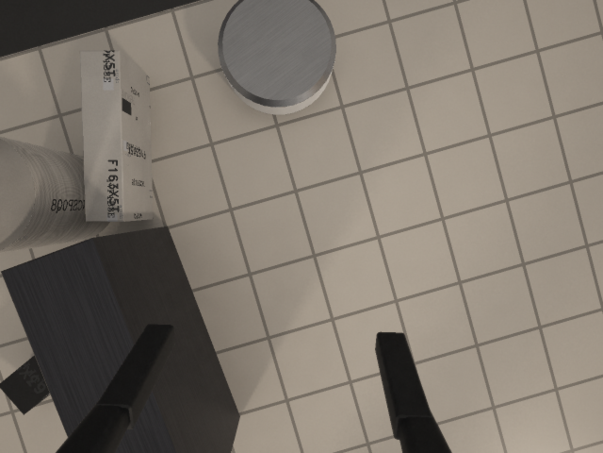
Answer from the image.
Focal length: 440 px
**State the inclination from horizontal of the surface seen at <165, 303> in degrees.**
90

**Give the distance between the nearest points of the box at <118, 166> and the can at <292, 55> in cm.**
5.9

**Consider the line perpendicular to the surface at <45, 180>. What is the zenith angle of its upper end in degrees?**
90

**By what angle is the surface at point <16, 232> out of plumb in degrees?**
0

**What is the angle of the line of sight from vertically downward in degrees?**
3

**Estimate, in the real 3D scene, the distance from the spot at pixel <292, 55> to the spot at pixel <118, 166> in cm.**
14.2

